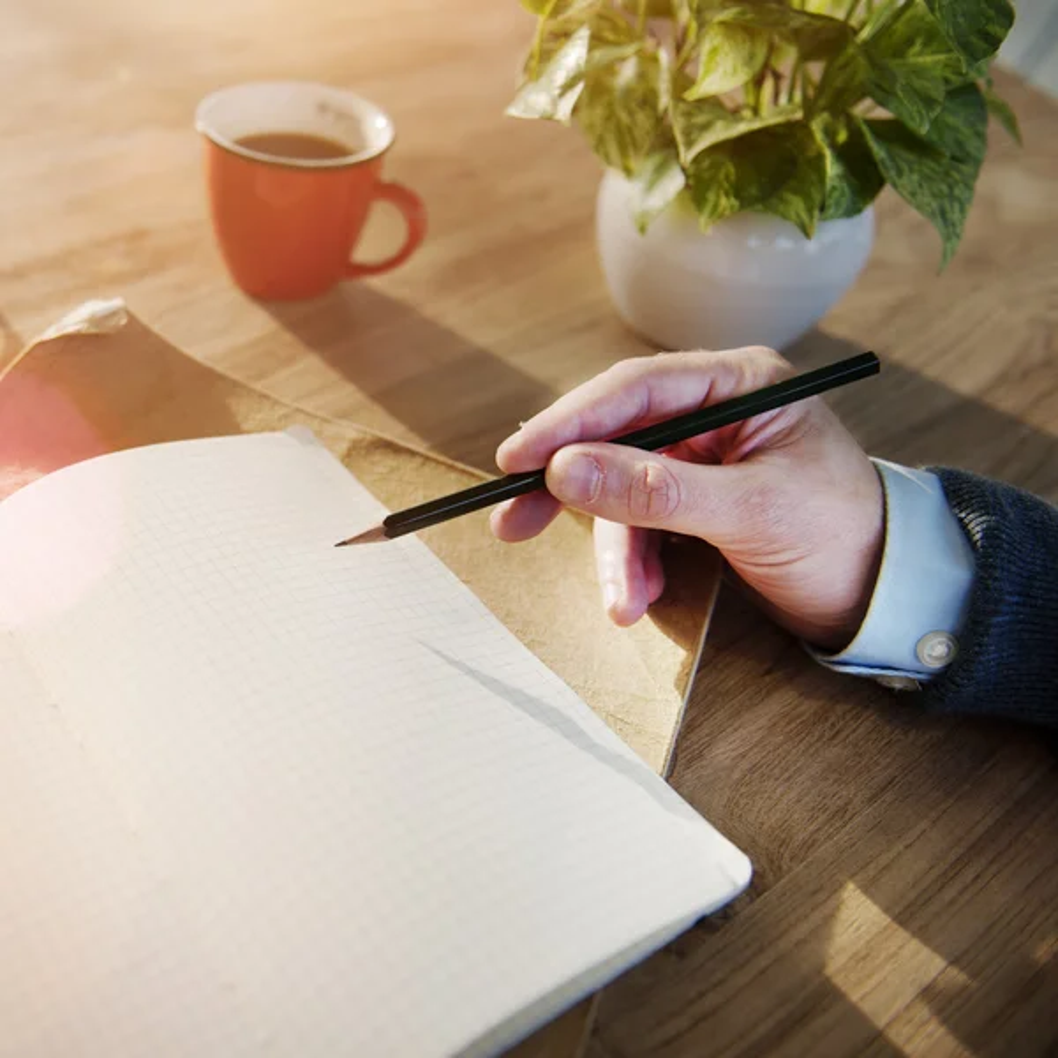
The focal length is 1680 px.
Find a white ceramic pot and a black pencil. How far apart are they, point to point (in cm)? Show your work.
White ceramic pot: pixel (723, 274), depth ≈ 62.6 cm
Black pencil: pixel (637, 438), depth ≈ 53.1 cm
Offset in the image plane ≈ 7.7 cm
Depth offset = 62.6 - 53.1 = 9.5 cm
Straight-line distance = sqrt(offset in the image plane^2 + depth offset^2) = sqrt(7.7^2 + 9.5^2) = 12.2 cm
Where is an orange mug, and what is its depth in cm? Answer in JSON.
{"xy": [298, 186], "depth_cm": 61.8}
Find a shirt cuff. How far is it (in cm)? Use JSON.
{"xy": [912, 586], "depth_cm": 54.8}
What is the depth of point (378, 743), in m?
0.461
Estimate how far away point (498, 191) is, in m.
0.762
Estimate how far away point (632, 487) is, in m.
0.510
